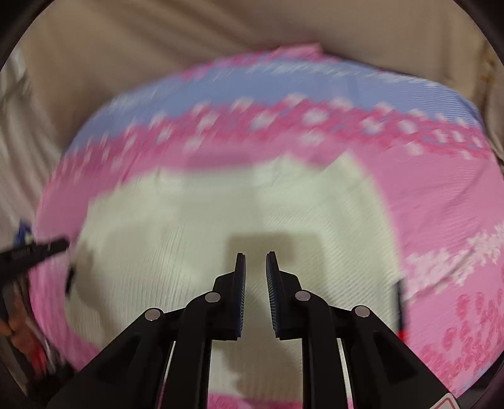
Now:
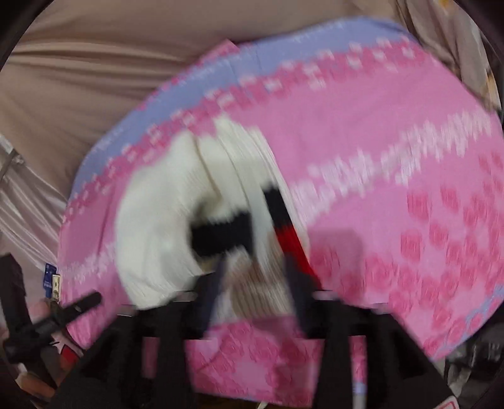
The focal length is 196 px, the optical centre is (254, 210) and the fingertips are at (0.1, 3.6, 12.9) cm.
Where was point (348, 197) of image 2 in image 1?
[428, 293]
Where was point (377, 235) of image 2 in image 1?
[435, 330]
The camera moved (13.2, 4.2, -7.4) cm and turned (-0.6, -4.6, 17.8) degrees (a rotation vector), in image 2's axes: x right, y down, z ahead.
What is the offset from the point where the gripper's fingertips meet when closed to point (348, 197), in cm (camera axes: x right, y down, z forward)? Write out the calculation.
In image 1: (428, 293)
Lens distortion: too large to triangulate
Depth ~ 20.1 cm
Right of the camera ~ 10.5 cm
Down from the camera ~ -1.5 cm
From the fingertips = (right, down, depth) - fingertips = (10.5, -1.5, 20.1) - (0.1, 3.6, 12.9) = (10.4, -5.1, 7.2) cm
If I closed now, would that point be between the fingertips? no
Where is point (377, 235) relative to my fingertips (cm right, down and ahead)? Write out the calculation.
In image 1: (435, 330)
Lens distortion: too large to triangulate
Depth ~ 17.5 cm
Right of the camera ~ 12.8 cm
Down from the camera ~ 2.6 cm
From the fingertips = (right, down, depth) - fingertips = (12.8, 2.6, 17.5) - (0.1, 3.6, 12.9) = (12.7, -1.0, 4.6) cm
If I closed now, would that point be between the fingertips? no
